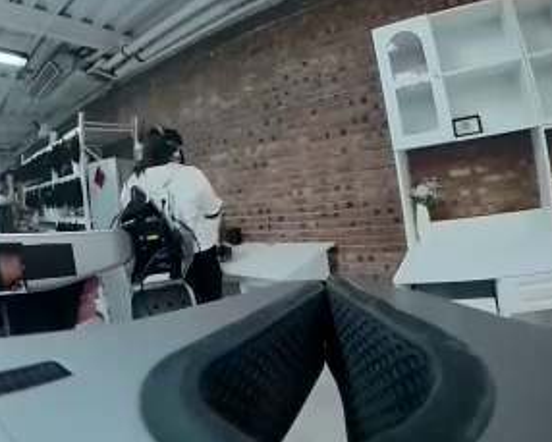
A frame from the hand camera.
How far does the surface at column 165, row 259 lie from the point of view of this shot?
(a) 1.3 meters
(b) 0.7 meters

a

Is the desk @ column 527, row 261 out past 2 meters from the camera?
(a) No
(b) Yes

a

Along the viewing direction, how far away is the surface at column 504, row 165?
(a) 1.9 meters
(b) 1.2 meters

b

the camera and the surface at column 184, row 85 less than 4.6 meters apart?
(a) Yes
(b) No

a

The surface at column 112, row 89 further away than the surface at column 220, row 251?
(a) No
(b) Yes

b

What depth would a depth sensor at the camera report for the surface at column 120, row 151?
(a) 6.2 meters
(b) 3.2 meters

b

